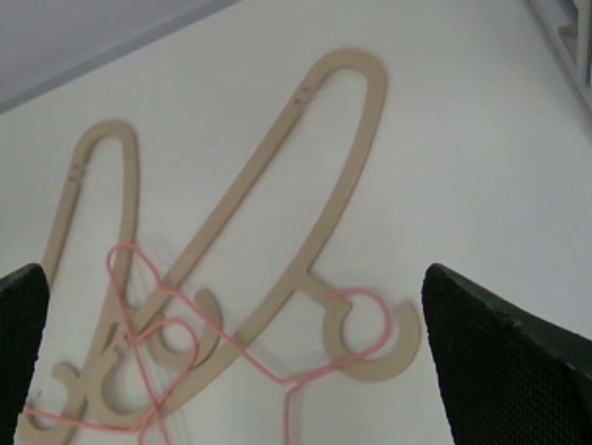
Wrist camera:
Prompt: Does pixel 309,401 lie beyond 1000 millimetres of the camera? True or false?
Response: false

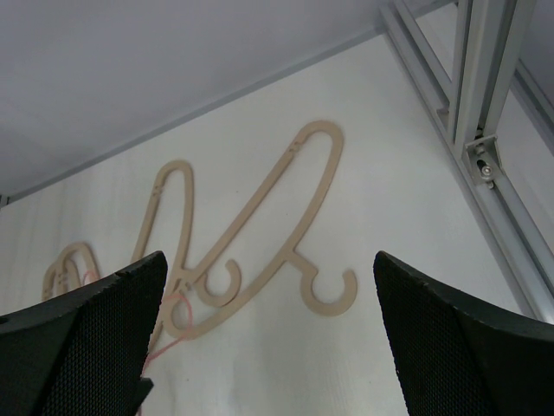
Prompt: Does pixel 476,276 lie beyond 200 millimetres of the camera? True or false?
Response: true

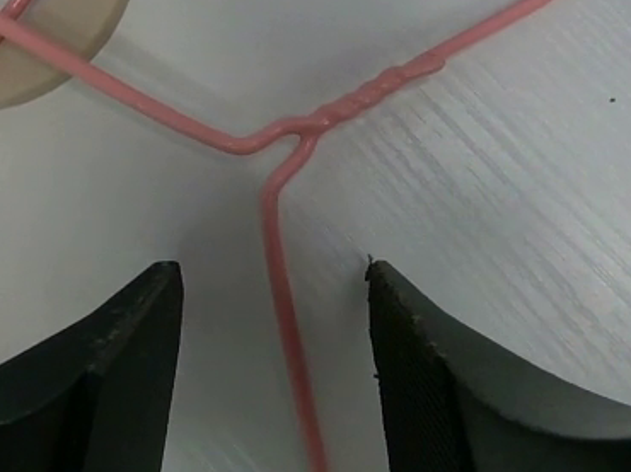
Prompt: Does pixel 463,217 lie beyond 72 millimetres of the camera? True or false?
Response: true

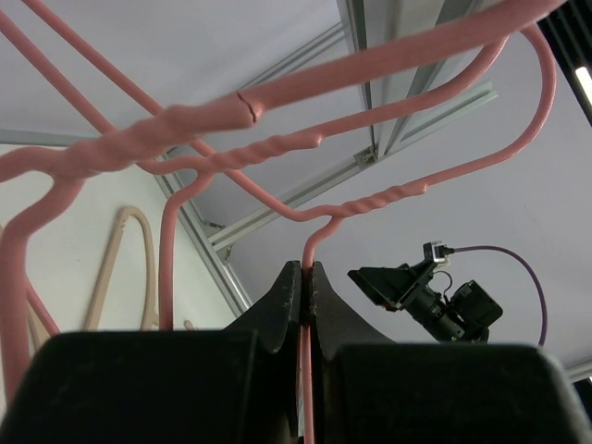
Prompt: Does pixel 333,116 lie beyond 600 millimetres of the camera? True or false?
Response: true

